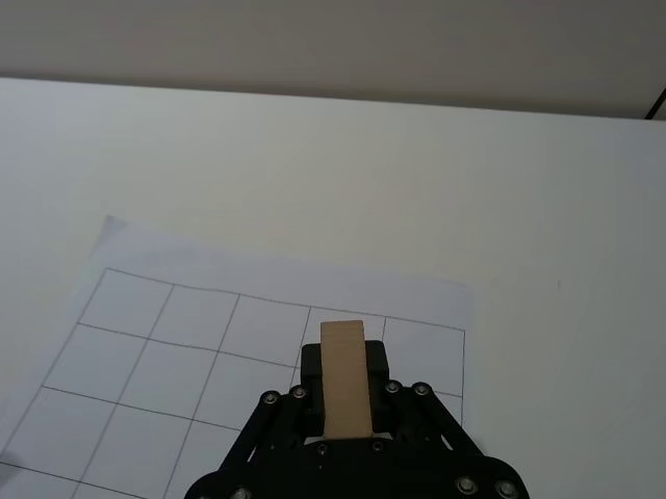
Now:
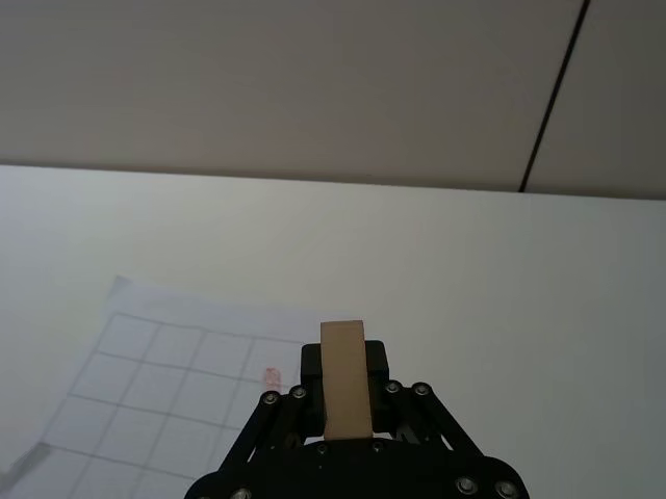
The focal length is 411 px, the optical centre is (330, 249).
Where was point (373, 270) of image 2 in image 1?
[460, 217]
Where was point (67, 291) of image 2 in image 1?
[35, 237]
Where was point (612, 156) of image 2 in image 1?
out of view
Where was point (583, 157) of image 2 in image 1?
out of view
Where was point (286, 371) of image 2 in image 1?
hidden
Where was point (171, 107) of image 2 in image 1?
out of view
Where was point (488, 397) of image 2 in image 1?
[648, 397]
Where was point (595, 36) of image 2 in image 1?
out of view
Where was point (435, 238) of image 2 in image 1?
[540, 177]
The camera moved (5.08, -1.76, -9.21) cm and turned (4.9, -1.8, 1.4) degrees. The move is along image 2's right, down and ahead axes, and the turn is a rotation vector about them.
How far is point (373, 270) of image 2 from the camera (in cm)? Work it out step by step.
Match in image 1: (460, 217)
Lens distortion: small
With the camera's turn undone = (460, 217) rotated by (-4.9, 1.8, -1.4) degrees = (473, 249)
Disparity in x = 473 − 373 = 100 px
Pixels from centre = 473 − 330 = 143 px
Depth = (focal length × move right − pixels from centre × move ahead) ÷ disparity = (411 × 5.08 − 143 × (-9.21)) ÷ 100 = (2087.88 − (-1317.03)) ÷ 100 = 3404.91 ÷ 100 = 34.0 cm
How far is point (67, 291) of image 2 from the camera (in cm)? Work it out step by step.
Match in image 1: (35, 237)
Lens distortion: small
With the camera's turn undone = (35, 237) rotated by (-4.9, 1.8, -1.4) degrees = (54, 279)
Disparity in x = 54 − 67 = -13 px
Pixels from centre = 54 − 330 = -276 px
Depth = (focal length × move right − pixels from centre × move ahead) ÷ disparity = (411 × 5.08 − (-276) × (-9.21)) ÷ (-13) = (2087.88 − 2541.96) ÷ (-13) = -454.08 ÷ (-13) = 34.9 cm
